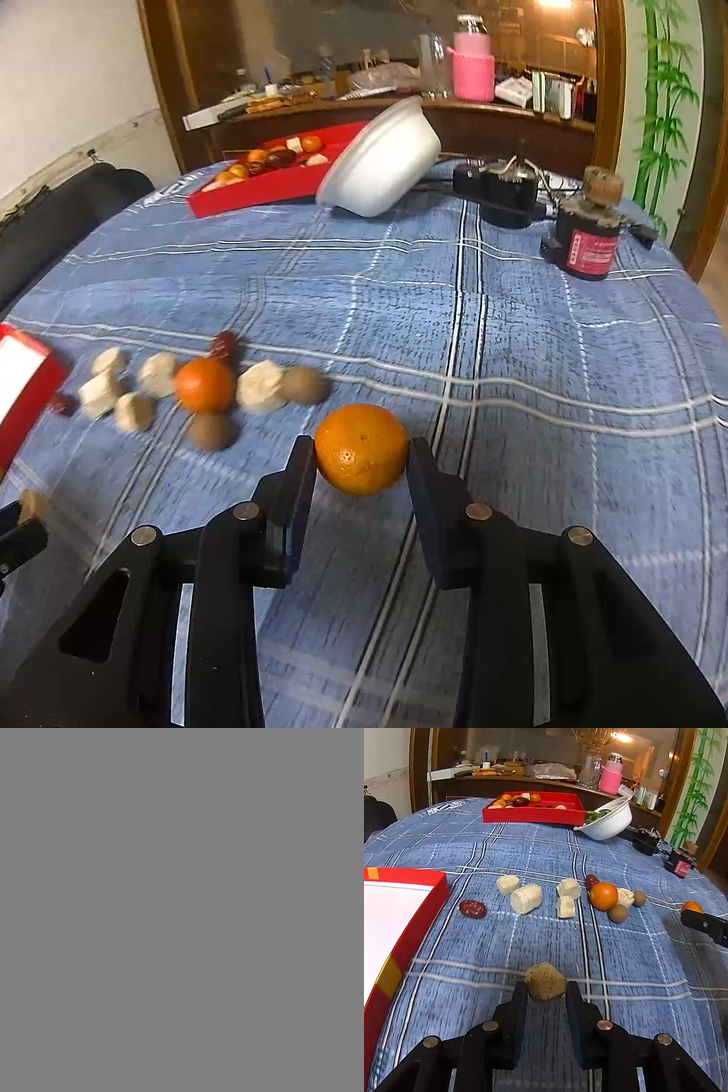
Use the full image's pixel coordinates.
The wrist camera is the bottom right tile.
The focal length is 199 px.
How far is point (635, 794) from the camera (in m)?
0.578
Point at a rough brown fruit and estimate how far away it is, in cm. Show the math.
Position in the image: (545, 981)
Opposite edges: (537, 964), (554, 999)
Span in the image = sqrt((554 - 537)**2 + (999 - 964)**2) = 39 px
Real span ~ 2.5 cm
Depth = focal length * real span / span in the image = 199 * 2.5 / 39 = 12.8 cm
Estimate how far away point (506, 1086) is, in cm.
10.0
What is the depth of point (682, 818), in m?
0.619
